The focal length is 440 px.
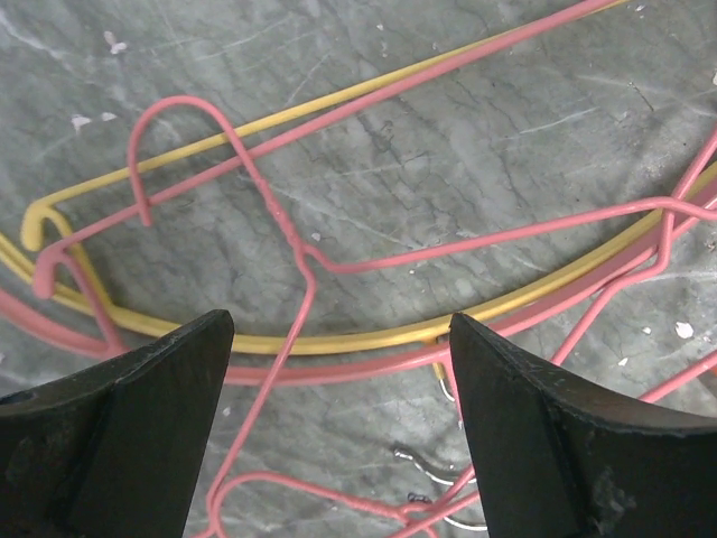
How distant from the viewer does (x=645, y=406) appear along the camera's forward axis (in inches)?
2.94

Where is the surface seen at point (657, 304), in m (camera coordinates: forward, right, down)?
(0.194, 0.134, 0.014)

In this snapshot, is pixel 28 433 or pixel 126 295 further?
pixel 126 295

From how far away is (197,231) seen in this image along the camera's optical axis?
0.716 ft

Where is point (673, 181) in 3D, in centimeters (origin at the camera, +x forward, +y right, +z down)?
(18.4, 13.4, -3.8)

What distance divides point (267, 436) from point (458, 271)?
0.134 metres

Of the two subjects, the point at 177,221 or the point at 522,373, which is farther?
the point at 177,221

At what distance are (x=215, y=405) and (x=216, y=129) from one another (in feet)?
0.428

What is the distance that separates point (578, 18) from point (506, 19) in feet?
0.092

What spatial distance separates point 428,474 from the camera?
8.91 inches

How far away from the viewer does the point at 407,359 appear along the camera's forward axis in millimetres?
199

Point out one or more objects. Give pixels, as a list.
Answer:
- yellow hanger (336,339)

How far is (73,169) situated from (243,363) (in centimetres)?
13.2

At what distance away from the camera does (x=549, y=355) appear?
205 mm

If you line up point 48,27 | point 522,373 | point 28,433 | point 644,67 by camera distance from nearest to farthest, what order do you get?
1. point 28,433
2. point 522,373
3. point 644,67
4. point 48,27

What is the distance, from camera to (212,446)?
0.795 feet

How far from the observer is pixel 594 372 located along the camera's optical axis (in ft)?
0.670

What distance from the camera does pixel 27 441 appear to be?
6.3cm
